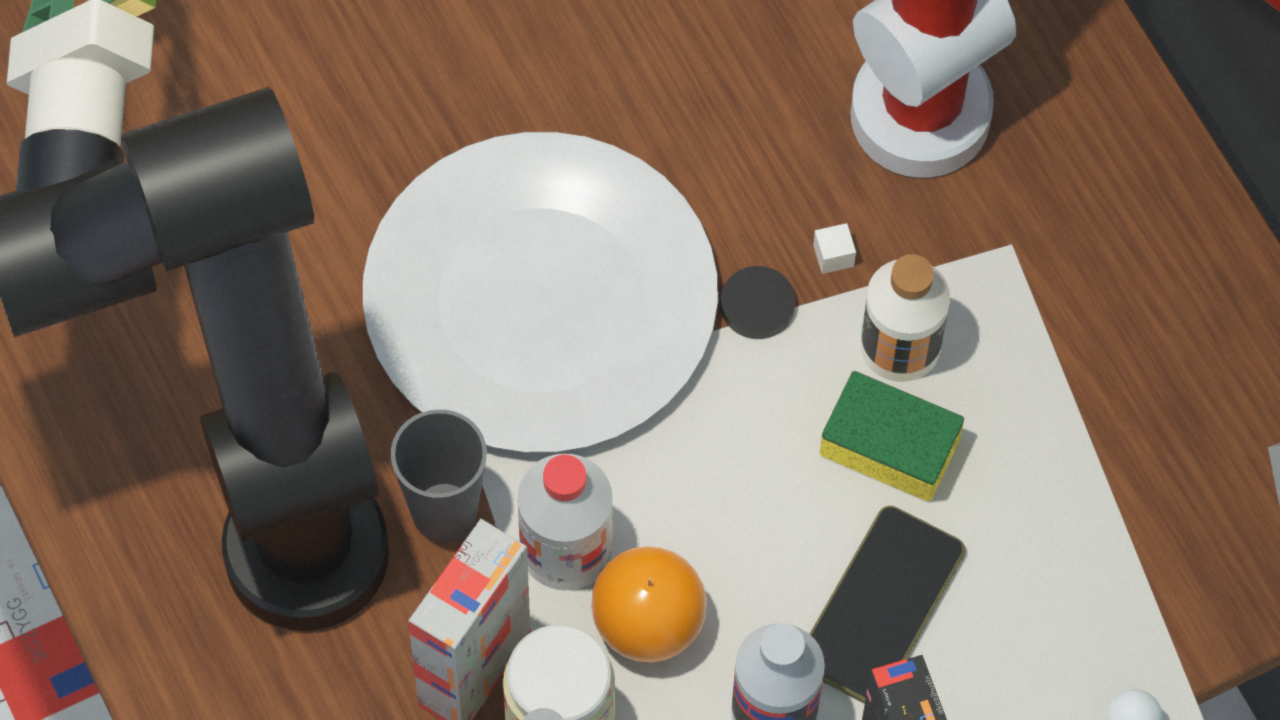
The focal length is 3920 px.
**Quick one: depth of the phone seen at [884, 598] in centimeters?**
282 centimeters

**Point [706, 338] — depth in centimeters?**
289 centimeters

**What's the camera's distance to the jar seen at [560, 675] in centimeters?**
269 centimeters

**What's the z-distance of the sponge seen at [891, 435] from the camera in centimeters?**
284 centimeters

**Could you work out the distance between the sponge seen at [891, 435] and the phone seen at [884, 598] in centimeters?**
12 centimeters

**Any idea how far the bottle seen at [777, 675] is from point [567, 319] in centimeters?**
37 centimeters

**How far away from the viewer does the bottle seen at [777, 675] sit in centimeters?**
268 centimeters

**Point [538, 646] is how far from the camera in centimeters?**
270 centimeters

